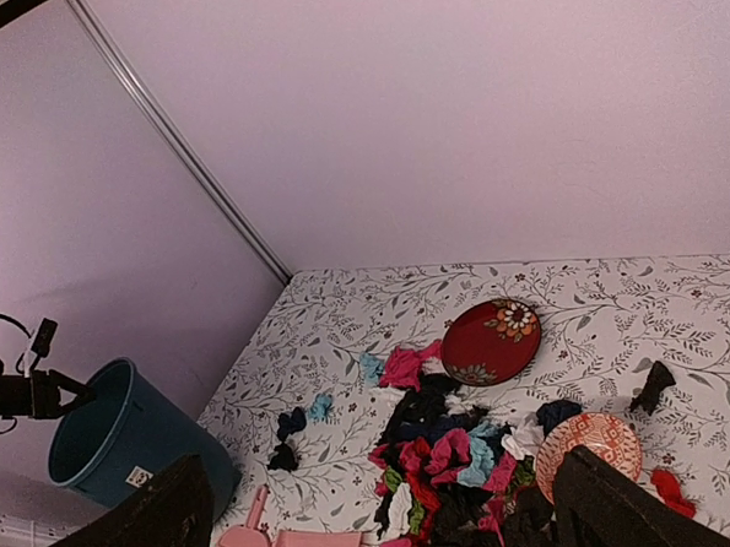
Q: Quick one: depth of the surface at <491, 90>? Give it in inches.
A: It's about 19.6 inches away.
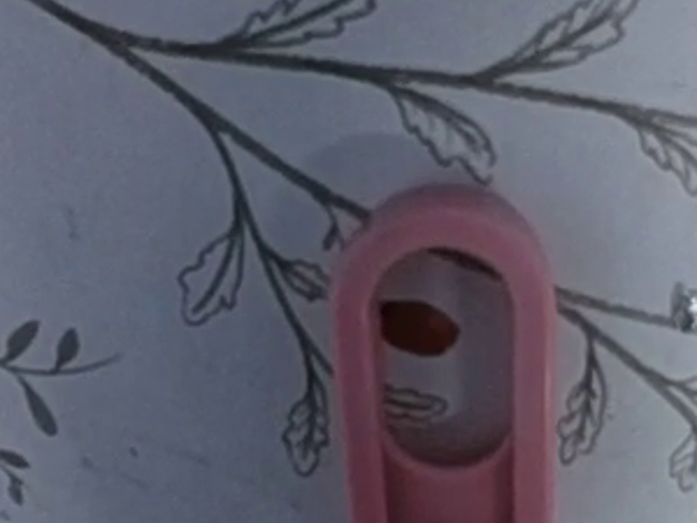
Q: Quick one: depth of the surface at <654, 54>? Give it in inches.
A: It's about 2.6 inches away.
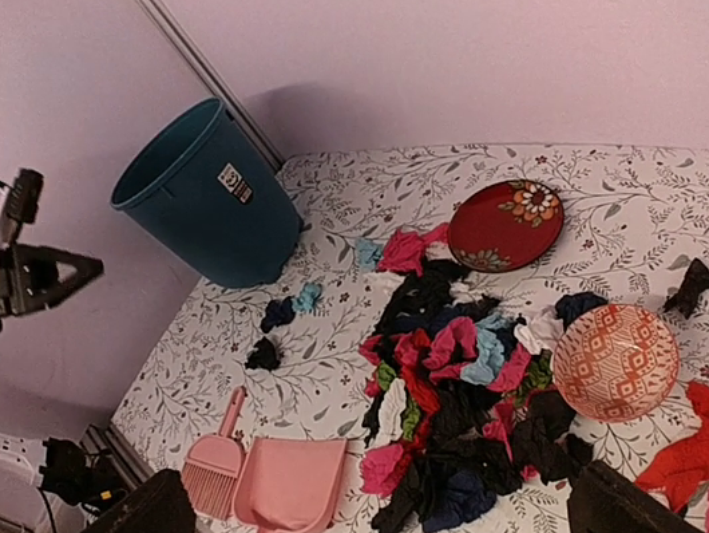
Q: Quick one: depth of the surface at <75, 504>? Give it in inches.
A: It's about 22.5 inches away.
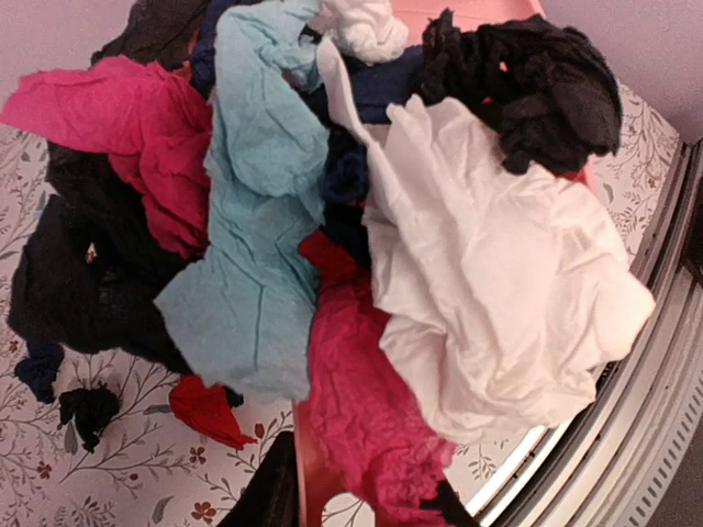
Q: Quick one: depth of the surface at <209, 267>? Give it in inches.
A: It's about 2.6 inches away.
